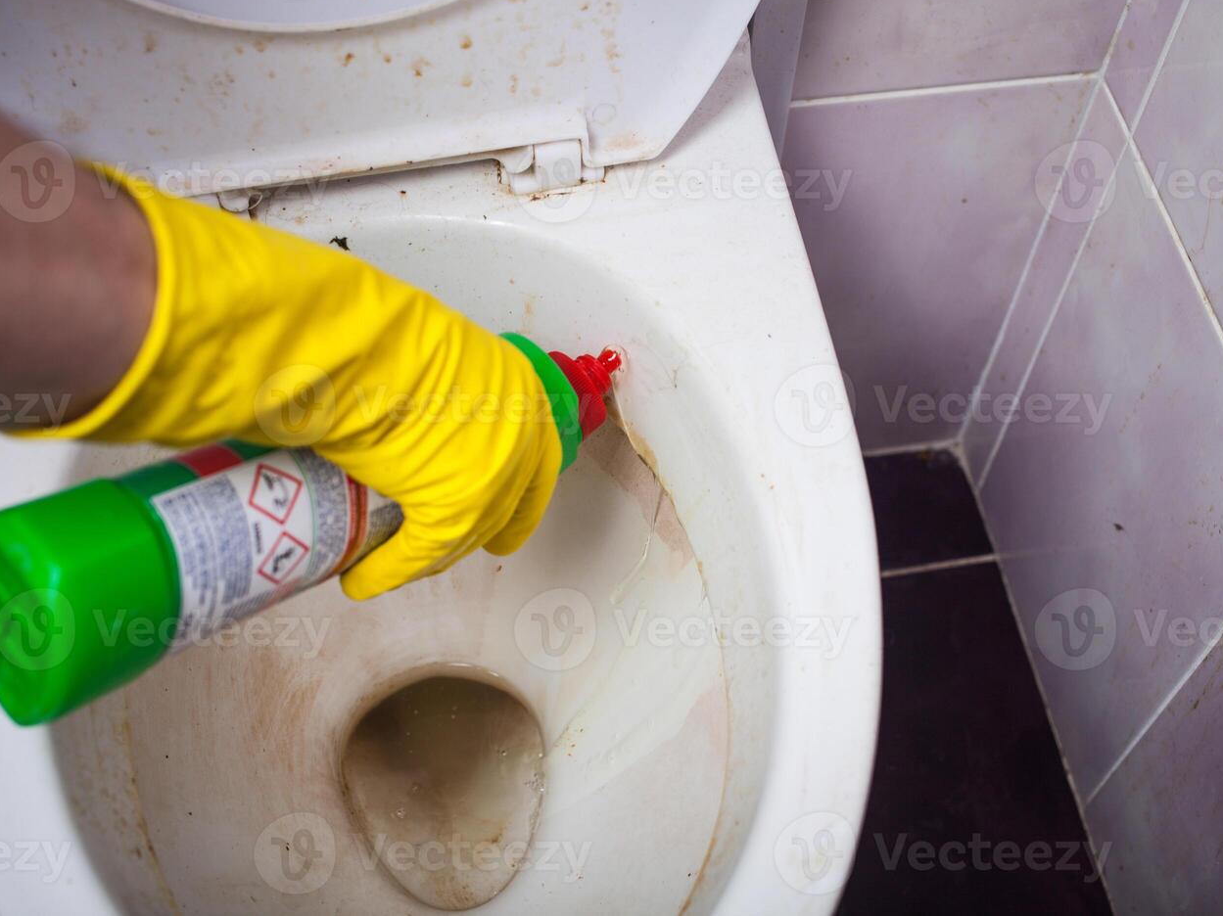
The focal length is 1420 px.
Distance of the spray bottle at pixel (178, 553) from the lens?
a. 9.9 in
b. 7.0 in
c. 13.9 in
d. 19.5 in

d.

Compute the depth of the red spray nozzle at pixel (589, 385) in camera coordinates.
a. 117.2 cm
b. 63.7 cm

b.

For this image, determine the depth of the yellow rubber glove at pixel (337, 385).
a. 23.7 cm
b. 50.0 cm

b.

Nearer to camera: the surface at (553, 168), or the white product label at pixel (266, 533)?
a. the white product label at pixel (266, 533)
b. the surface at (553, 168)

a.

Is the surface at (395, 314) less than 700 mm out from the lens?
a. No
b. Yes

b.

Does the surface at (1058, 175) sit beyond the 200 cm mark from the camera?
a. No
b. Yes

a.

